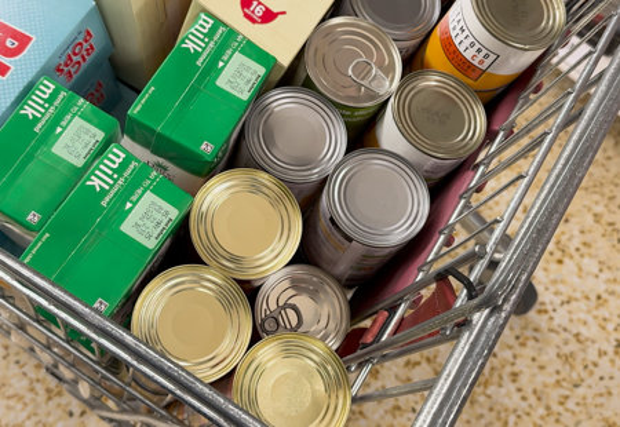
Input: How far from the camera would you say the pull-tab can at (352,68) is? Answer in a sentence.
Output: The pull-tab can at (352,68) sits about 71.0 centimetres away.
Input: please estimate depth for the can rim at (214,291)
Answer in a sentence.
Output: I'd estimate 67.3 centimetres.
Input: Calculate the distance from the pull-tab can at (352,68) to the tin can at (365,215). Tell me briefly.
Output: 10.4 centimetres or so.
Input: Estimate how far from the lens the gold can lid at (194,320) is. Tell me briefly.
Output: 67.0 centimetres, roughly.
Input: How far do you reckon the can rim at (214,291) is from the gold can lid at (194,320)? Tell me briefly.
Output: Looks like 2.3 centimetres.
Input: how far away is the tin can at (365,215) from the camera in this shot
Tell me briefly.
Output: Estimated at 70.5 centimetres.
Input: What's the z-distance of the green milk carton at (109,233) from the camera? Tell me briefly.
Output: 65.0 centimetres, roughly.
